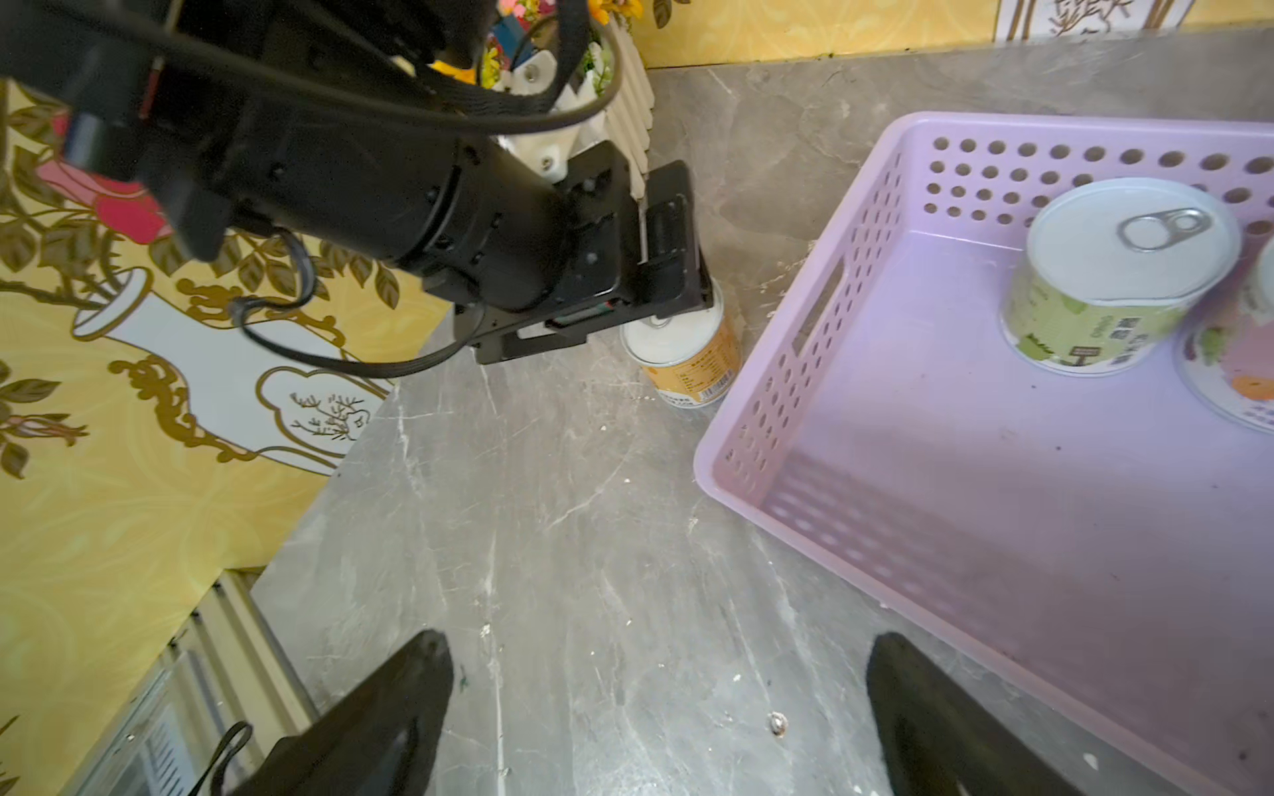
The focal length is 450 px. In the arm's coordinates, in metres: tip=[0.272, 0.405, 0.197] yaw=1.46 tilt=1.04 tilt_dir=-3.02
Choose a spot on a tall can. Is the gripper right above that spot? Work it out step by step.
Tall can: at (687, 352)
Where the gripper would land: (779, 673)
Error right in the picture ≈ -0.026 m
Error up in the picture ≈ 0.167 m
Picture right, in the arm's axes = (cos(yaw), sin(yaw)) = (cos(1.46), sin(1.46)) = (0.111, 0.994)
Picture up, in the arm's axes = (-sin(yaw), cos(yaw)) = (-0.994, 0.111)
Move = error right × picture right + error up × picture up = -0.026 × (0.111, 0.994) + 0.167 × (-0.994, 0.111) = (-0.169, -0.007) m
Target = tip + move = (0.272, 0.405) + (-0.169, -0.007) = (0.103, 0.398) m
Length of the move = √((-0.169)² + (-0.007)²) = 0.169 m
Lined up (within 0.02 m)? 0.169 ≥ 0.02, so no
